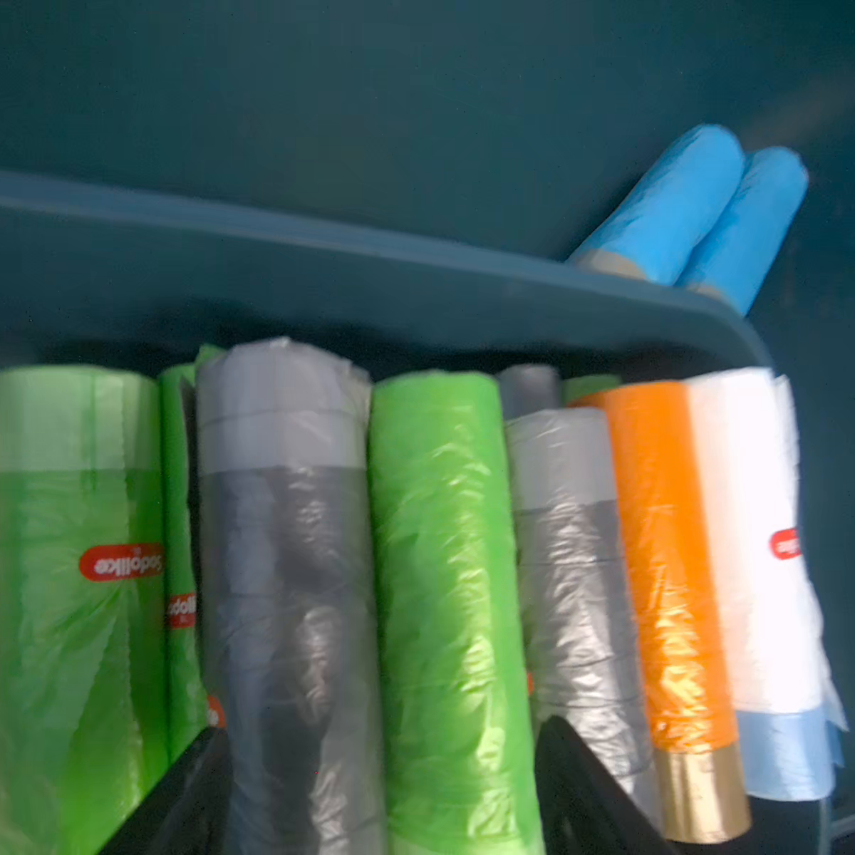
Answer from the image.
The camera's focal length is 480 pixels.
Q1. The rolls located at x=442, y=563 within 8 cm of the fingers' ends?
A1. Yep.

